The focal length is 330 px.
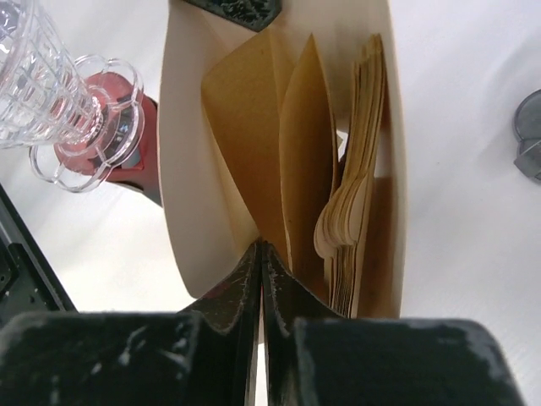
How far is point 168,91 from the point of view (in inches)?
4.14

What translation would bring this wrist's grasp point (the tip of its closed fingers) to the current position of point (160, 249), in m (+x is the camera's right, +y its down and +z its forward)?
(-0.109, 0.024, 0.189)

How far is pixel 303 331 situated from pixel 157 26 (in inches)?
18.35

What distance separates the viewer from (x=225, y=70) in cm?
10.8

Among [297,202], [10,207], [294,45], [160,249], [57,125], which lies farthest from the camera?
[10,207]

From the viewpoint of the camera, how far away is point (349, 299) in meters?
0.107

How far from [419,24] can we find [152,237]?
325 millimetres

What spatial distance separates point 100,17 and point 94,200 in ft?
0.871

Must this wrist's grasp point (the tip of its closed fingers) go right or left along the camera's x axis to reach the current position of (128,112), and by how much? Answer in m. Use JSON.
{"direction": "left", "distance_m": 0.085}

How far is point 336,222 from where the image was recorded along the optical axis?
9.0 centimetres

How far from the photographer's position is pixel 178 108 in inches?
4.28

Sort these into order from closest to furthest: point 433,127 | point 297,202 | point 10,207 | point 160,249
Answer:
point 297,202 < point 433,127 < point 160,249 < point 10,207

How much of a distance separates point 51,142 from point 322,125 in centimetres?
16.1

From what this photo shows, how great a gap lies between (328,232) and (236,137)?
50mm

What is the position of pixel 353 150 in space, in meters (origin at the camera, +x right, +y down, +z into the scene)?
(0.023, -0.015, 0.093)

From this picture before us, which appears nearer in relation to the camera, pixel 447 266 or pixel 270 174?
pixel 270 174

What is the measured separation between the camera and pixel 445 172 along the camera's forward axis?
258 millimetres

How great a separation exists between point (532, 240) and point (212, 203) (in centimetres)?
23.1

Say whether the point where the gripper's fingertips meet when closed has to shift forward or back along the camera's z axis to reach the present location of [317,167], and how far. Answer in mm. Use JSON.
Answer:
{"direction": "back", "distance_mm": 27}

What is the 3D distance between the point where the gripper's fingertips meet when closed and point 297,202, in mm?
37

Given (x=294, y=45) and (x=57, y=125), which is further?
(x=57, y=125)

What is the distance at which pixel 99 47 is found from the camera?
0.441 metres

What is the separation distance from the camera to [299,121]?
0.111 m

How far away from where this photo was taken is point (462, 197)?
0.250 meters

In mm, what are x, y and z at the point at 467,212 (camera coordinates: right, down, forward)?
(148, 5, 247)

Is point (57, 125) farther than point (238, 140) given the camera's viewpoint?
Yes

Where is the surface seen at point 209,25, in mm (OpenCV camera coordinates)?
(-19, -55, 100)
